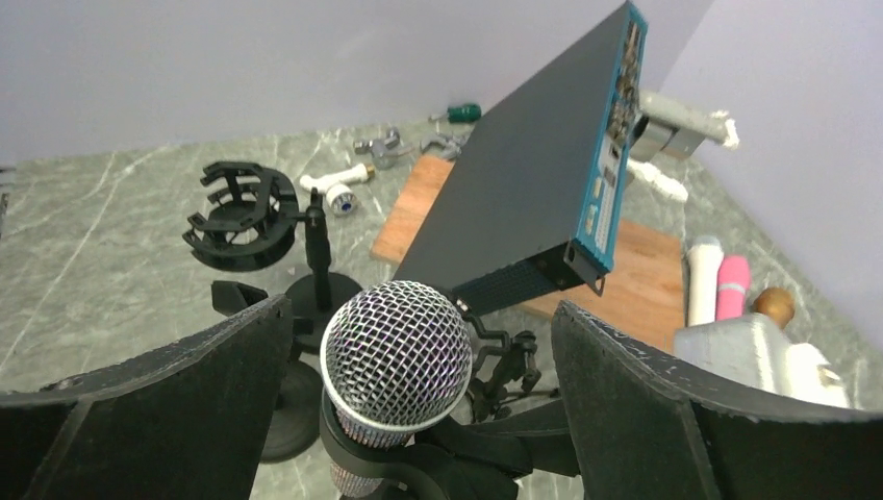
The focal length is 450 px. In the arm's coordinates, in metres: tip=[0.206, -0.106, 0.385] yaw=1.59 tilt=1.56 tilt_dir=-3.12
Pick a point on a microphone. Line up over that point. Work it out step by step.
Microphone: pixel (397, 343)
Spot straight below the gripper: (419, 313)
Error right in the picture: about -0.007 m
Error up in the picture: about -0.011 m
Picture right, in the arm's axes = (cos(yaw), sin(yaw)) = (cos(1.59), sin(1.59)) = (-0.019, 1.000)
Picture up, in the arm's axes = (-sin(yaw), cos(yaw)) = (-1.000, -0.019)
Move = error right * picture right + error up * picture up = -0.007 * (-0.019, 1.000) + (-0.011) * (-1.000, -0.019) = (0.011, -0.007) m
Goal = tip + move = (0.206, -0.106) + (0.011, -0.007) = (0.217, -0.113) m
Distance to move = sqrt(0.011^2 + (-0.007)^2) = 0.013 m
Already lined up (within 0.02 m)? 0.013 < 0.02, so yes
